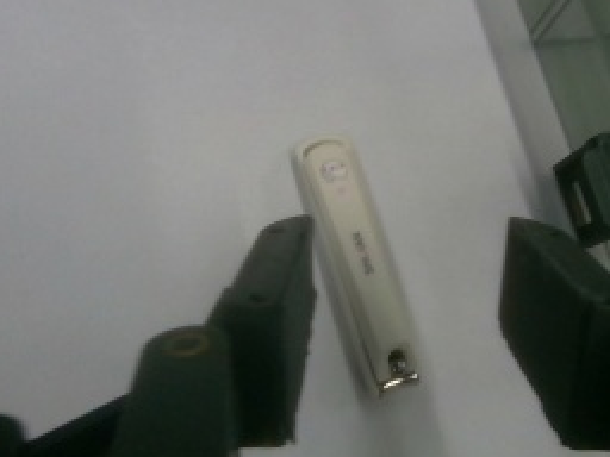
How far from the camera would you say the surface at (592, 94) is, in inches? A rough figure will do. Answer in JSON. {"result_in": 5}
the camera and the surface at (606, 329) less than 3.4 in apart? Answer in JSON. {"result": true}
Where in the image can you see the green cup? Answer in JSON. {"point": null}
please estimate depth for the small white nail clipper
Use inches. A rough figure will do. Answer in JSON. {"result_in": 5}
